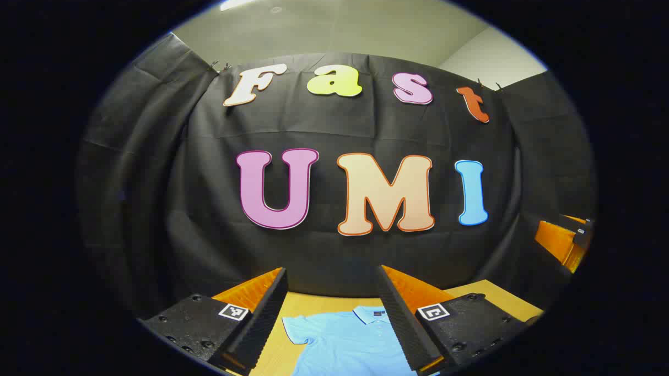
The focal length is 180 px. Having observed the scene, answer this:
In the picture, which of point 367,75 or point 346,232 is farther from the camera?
point 367,75

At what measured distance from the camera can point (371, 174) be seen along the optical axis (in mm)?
565

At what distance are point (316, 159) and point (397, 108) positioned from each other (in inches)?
15.79

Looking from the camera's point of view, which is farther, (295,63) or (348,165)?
(295,63)

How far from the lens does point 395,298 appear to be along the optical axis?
0.09 m

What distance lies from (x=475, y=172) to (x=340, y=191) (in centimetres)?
53.6

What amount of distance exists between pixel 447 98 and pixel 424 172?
1.577ft

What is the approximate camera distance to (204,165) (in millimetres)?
583

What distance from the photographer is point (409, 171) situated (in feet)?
1.83

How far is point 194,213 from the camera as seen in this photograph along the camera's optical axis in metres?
0.56

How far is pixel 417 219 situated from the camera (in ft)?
1.75

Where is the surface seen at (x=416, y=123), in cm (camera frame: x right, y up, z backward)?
(32.1, 28.9, -59.4)

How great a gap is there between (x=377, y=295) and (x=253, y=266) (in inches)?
19.39

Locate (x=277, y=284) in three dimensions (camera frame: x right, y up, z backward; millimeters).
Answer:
(-41, -79, -105)

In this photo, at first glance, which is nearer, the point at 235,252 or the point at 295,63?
the point at 235,252

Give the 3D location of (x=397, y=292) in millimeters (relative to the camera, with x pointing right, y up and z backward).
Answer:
(42, -78, -91)

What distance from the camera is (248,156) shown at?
0.58m

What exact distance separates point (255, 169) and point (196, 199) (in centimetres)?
32.7

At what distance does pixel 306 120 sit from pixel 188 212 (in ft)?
2.16

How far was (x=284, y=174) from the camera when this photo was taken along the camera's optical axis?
1.895 feet

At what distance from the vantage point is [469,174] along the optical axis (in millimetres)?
525
